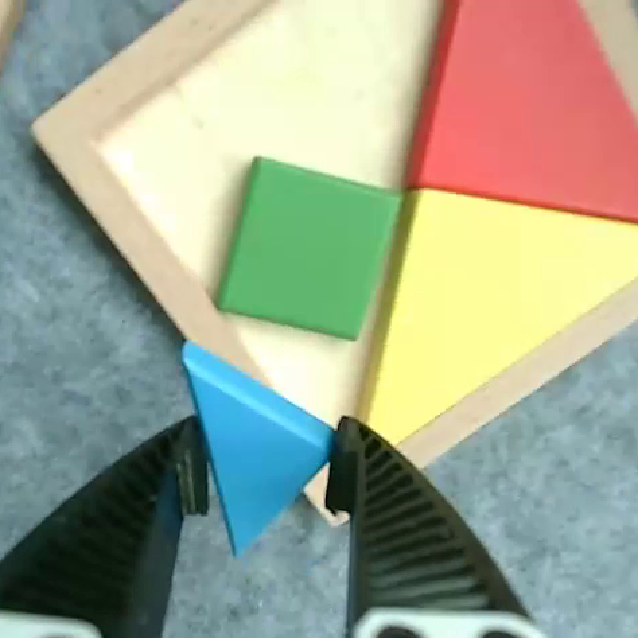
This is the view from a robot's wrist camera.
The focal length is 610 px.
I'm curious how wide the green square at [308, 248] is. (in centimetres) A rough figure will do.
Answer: Around 4 cm, I'd say.
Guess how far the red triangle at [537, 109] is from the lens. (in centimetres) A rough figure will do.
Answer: I'd say 13 cm.
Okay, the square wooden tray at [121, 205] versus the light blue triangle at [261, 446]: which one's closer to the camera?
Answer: That would be the light blue triangle.
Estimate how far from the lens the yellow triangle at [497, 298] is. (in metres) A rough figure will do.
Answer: Roughly 0.14 m from the viewpoint.
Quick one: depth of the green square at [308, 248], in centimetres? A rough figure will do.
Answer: Estimated at 14 cm.
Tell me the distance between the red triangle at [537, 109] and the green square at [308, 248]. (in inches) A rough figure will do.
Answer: 2 in
